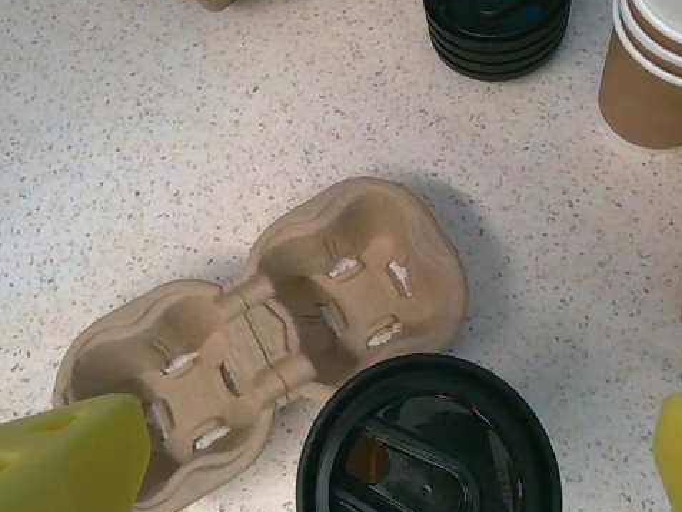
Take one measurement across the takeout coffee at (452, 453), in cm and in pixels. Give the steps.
Physical span ≈ 8.4 cm
Opposite edges: (303, 453), (554, 453)
Apparent span = 554 - 303 = 251 px
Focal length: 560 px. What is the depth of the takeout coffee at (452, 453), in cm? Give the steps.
Distance from the camera = focal length * physical span / apparent span = 560 * 8.4 / 251 = 18.7 cm
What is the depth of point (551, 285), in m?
0.318
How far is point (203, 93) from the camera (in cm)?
39.0
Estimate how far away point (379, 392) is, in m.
0.188
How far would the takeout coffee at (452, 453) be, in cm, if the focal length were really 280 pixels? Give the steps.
Distance from the camera = focal length * physical span / apparent span = 280 * 8.4 / 251 = 9.4 cm
